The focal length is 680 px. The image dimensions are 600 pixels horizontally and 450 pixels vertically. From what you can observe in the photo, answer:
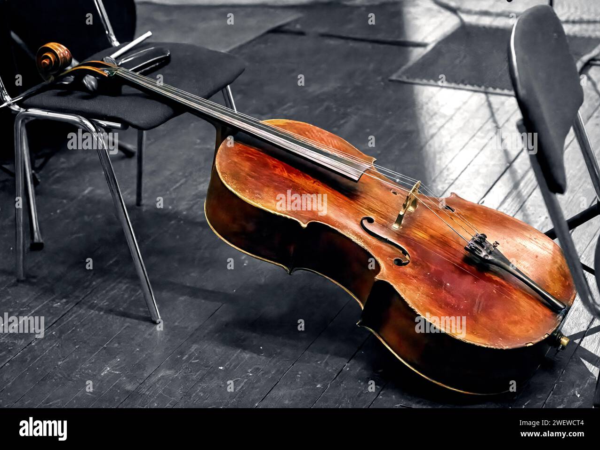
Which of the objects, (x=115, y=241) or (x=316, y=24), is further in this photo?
(x=316, y=24)

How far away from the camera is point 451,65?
3049 mm

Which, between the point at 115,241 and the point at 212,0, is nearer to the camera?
the point at 115,241

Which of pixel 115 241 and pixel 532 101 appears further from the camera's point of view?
pixel 115 241

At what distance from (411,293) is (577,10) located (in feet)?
8.74

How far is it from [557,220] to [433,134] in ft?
4.67

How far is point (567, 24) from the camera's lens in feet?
10.9

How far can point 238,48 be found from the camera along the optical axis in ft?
11.0

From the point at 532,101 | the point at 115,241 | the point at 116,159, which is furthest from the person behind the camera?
the point at 116,159

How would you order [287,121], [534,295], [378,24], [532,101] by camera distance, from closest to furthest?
1. [532,101]
2. [534,295]
3. [287,121]
4. [378,24]

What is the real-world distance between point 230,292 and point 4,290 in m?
0.65

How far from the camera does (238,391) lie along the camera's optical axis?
5.34 feet

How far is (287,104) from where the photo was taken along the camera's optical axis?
2.83 m

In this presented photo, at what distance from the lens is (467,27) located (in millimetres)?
3391

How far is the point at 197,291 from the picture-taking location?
75.8 inches

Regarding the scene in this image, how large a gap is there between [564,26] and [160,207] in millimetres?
2218

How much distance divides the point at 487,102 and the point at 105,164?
169 cm

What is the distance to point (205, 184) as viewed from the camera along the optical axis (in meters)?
2.36

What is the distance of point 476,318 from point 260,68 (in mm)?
2025

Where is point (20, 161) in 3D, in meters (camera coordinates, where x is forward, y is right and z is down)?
(1.81, -0.74, -0.17)

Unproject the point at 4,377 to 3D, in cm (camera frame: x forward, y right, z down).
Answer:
(168, -73, 37)

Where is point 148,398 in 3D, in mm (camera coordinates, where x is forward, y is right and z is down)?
(1617, -358, 410)

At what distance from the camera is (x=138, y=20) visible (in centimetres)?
381
